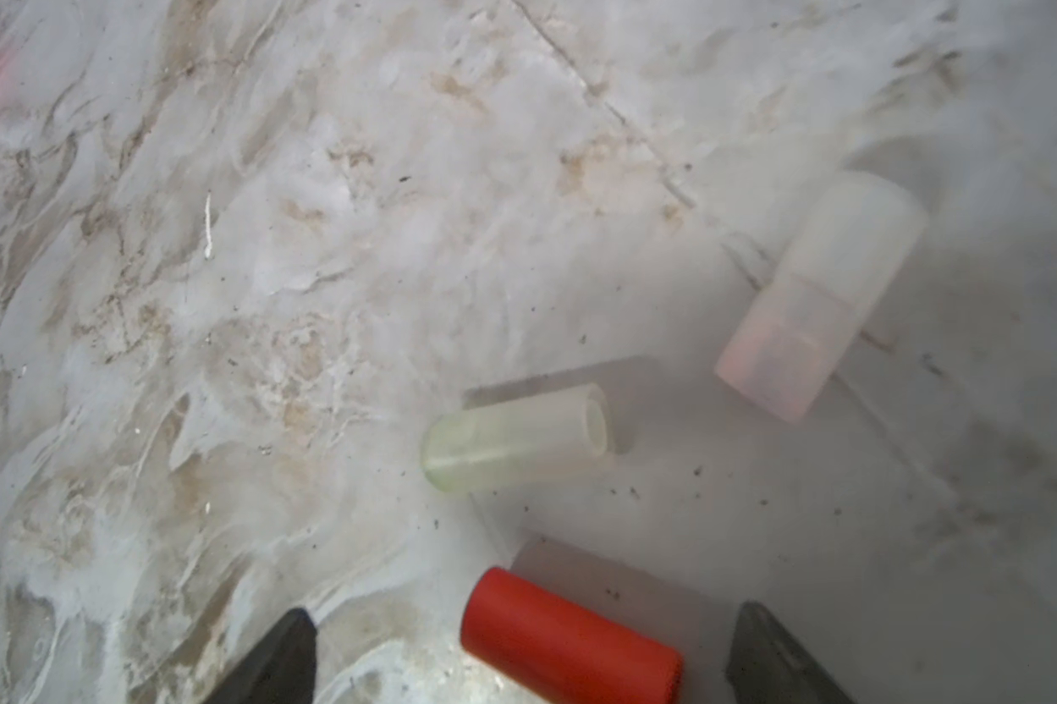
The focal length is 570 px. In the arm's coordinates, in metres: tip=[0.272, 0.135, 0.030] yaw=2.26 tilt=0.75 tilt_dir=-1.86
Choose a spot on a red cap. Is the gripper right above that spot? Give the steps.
Red cap: at (573, 665)
Spot straight below the gripper: (544, 625)
Error right in the picture ≈ 0.006 m
Error up in the picture ≈ -0.005 m
Picture right, in the arm's axes = (cos(yaw), sin(yaw)) = (cos(2.26), sin(2.26)) = (-0.636, 0.772)
Picture up, in the arm's axes = (-sin(yaw), cos(yaw)) = (-0.772, -0.636)
Move = error right × picture right + error up × picture up = 0.006 × (-0.636, 0.772) + (-0.005) × (-0.772, -0.636) = (0.000, 0.008) m
New position = tip + move = (0.272, 0.135) + (0.000, 0.008) = (0.272, 0.143) m
Length of the move = √(0.000² + 0.008²) = 0.008 m
Lined up (within 0.02 m)? 0.008 < 0.02, so yes
